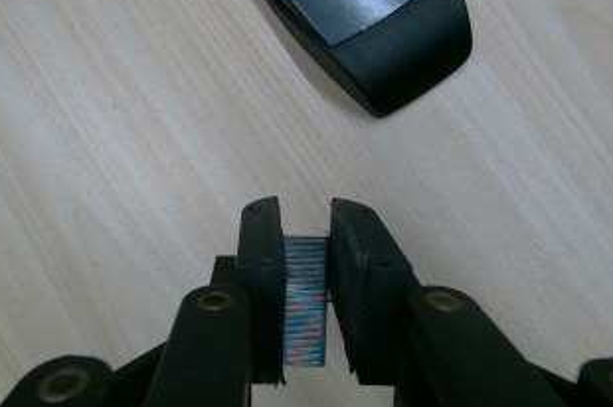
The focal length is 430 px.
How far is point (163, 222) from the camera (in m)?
0.152
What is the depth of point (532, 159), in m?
0.142
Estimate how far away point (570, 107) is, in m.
0.142
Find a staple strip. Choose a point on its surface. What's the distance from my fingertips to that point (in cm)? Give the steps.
Where the fingertips would meet: pixel (302, 232), depth ≈ 11.2 cm
Staple strip: pixel (305, 297), depth ≈ 9.5 cm
Forward = object depth - fingertip depth = 9.5 - 11.2 = -1.7 cm
Right of the fingertips ≈ -0.1 cm
Down from the fingertips ≈ 1.3 cm
Straight-line distance = √(forward² + right² + down²) = √((-1.7)² + (-0.1)² + 1.3²) = 2.1 cm
